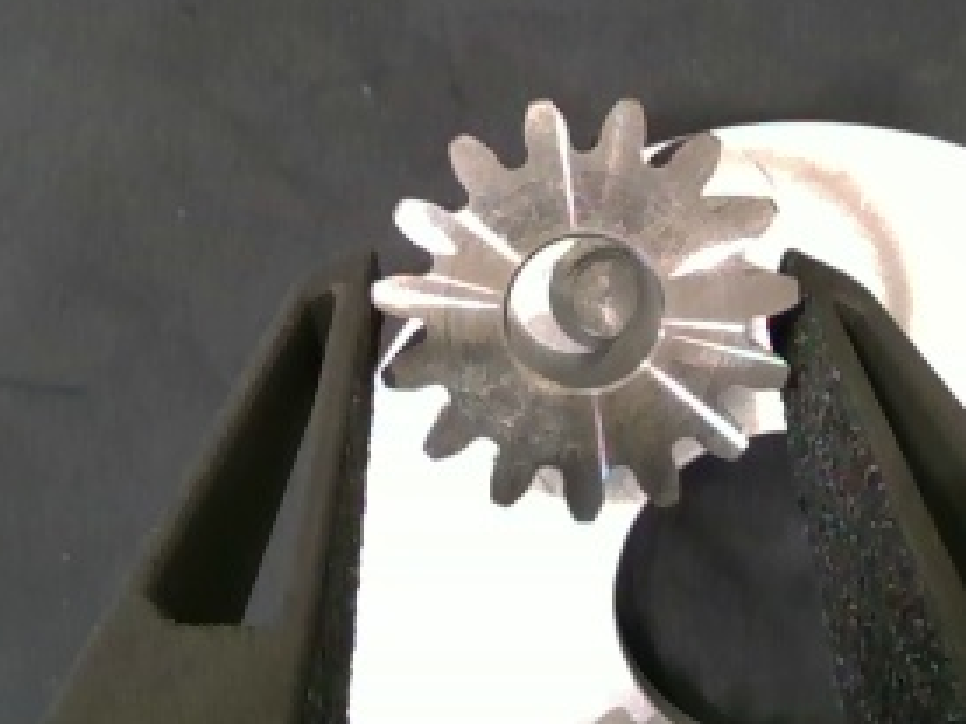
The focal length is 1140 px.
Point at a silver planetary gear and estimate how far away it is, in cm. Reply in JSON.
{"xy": [593, 302], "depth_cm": 11.3}
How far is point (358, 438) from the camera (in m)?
0.10
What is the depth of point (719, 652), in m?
0.17
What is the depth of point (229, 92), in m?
0.17
